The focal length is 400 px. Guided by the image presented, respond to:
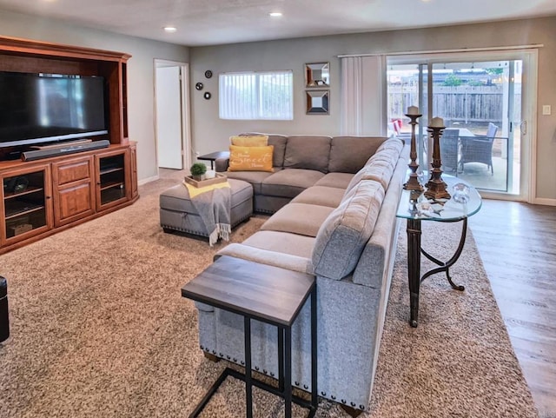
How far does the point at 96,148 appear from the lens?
14.9ft

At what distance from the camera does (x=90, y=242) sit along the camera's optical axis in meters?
3.78

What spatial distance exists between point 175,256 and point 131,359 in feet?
4.66

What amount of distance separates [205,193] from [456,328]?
238 cm

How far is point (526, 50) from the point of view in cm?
481

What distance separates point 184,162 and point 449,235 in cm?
507

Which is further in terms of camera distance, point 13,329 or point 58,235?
point 58,235

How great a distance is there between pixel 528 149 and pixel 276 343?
4723 millimetres

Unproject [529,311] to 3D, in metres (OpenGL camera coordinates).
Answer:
(1.60, -0.65, -2.54)

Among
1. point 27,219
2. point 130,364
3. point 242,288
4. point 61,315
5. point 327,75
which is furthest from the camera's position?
point 327,75

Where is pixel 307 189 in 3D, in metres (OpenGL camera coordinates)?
(0.29, 0.19, -3.91)

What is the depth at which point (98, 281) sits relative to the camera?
2.96 meters

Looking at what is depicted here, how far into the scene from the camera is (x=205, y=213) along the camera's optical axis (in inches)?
145

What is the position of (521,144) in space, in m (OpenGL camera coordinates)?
(3.11, 0.82, -5.09)

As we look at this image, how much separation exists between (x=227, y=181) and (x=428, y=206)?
225 centimetres

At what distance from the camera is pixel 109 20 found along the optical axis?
4629 mm

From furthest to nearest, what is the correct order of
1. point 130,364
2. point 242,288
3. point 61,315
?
point 61,315 > point 130,364 > point 242,288

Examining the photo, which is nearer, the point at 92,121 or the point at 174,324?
the point at 174,324

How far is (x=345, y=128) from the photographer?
5836 mm

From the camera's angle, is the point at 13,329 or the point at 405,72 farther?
the point at 405,72

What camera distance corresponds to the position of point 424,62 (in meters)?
5.38

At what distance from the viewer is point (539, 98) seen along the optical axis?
4836 millimetres

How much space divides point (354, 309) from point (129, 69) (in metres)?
5.42
